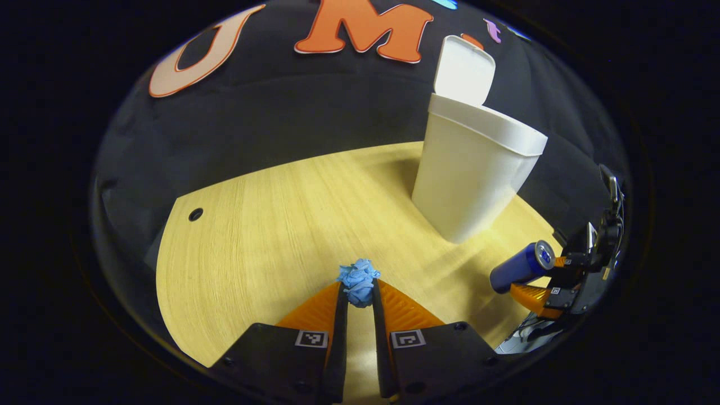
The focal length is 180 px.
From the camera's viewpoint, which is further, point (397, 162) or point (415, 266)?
point (397, 162)

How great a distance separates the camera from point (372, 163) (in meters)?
0.559

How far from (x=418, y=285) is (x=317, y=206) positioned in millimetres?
292

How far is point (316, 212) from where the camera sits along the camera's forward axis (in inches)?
15.86

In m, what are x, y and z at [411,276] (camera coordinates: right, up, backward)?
(0.099, -0.146, -0.304)

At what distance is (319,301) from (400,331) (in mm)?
54

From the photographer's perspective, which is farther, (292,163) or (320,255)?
(292,163)

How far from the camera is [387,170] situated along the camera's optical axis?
1.772 feet

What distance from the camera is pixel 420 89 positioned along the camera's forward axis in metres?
0.440

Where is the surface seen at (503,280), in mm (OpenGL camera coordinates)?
(285, -163, -240)

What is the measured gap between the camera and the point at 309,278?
0.950ft

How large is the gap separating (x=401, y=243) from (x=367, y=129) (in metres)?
0.405

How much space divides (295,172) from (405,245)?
1.230 feet

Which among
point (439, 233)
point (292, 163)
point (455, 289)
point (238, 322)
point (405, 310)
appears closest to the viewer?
point (405, 310)

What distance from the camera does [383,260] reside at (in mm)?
328

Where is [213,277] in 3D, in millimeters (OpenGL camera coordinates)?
(-296, -162, -251)

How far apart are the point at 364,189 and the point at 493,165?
32.6cm

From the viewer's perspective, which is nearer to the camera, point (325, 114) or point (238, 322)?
point (238, 322)

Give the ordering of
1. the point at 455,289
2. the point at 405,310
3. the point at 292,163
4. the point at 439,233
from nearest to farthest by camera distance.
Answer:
the point at 405,310
the point at 455,289
the point at 439,233
the point at 292,163

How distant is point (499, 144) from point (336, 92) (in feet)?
1.289

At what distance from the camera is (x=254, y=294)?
0.249 meters

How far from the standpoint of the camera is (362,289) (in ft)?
0.366

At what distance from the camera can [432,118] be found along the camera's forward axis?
0.268 meters
